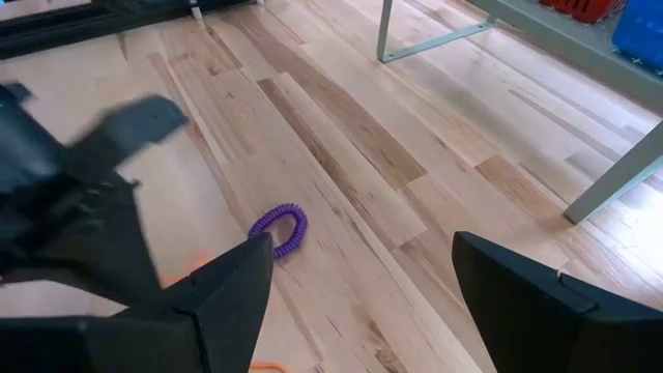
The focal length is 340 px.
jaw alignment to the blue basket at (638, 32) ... right: 7.0 inches, up: 2.9 inches
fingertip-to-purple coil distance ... 7.8 inches
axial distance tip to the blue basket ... 5.2 inches
